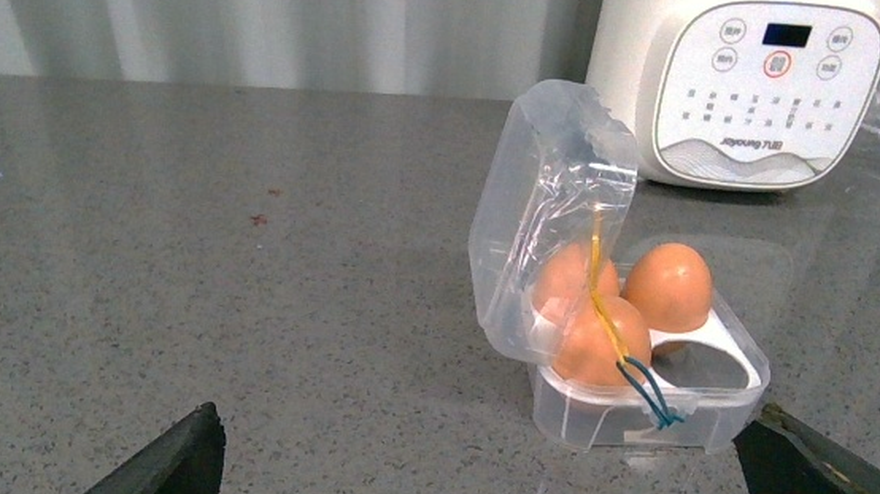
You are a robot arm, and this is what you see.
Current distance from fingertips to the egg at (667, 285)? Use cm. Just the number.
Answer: 21.6
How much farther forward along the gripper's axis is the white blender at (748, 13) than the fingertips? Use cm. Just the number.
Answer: 38.6
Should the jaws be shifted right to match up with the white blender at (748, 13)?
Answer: yes
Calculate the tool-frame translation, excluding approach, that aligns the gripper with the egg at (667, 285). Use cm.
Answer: right by 10.3, then down by 7.2
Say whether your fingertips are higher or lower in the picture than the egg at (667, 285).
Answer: lower
